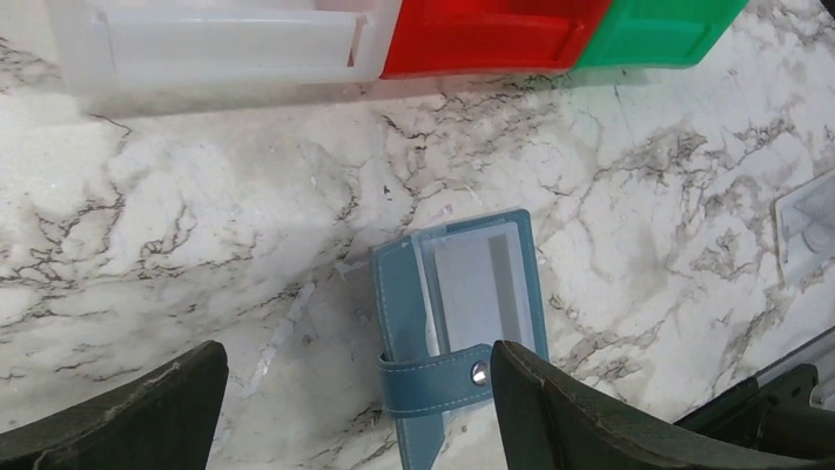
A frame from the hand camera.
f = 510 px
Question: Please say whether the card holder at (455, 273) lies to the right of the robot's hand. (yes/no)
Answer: Yes.

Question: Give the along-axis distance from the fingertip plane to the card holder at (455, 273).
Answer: 9.4 centimetres.

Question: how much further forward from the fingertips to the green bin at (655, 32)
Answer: 21.5 centimetres.

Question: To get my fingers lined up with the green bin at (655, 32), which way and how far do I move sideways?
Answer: 16.4 centimetres right.

